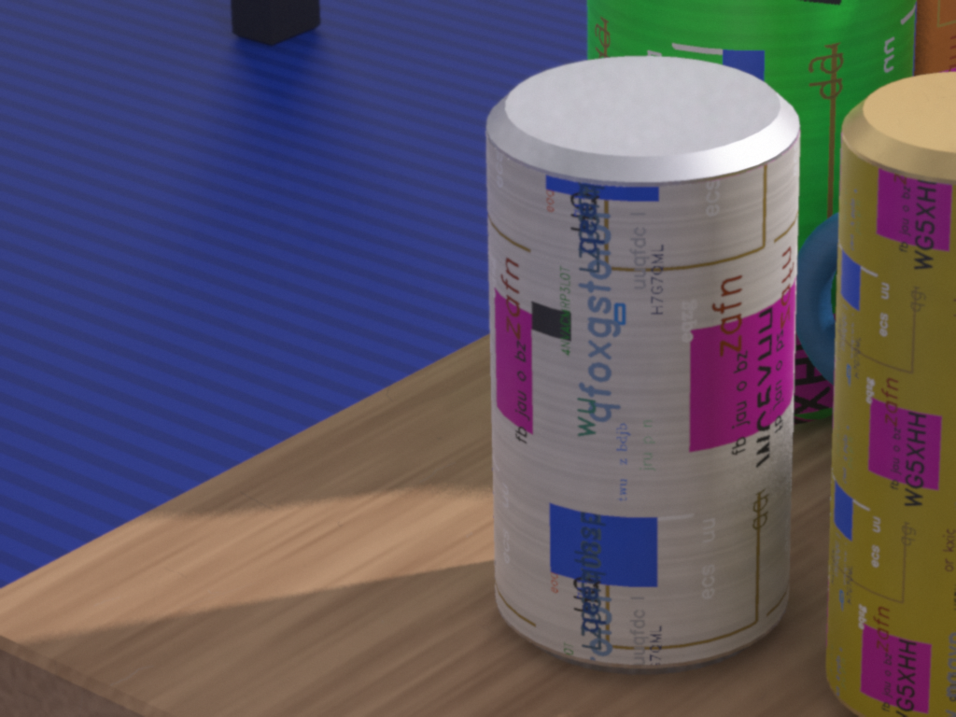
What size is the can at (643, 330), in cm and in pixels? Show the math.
Actual size ≈ 13.4 cm
Edges: (643, 56), (643, 674)
Apparent size = 674 - 56 = 618 px
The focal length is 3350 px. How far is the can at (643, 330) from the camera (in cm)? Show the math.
Distance from the camera = focal length × actual size / apparent size = 3350 × 13.4 / 618 = 72.6 cm
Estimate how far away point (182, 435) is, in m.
2.32
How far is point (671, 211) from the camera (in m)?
0.68
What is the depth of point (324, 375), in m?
2.40
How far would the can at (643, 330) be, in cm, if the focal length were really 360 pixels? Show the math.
Distance from the camera = focal length × actual size / apparent size = 360 × 13.4 / 618 = 7.8 cm
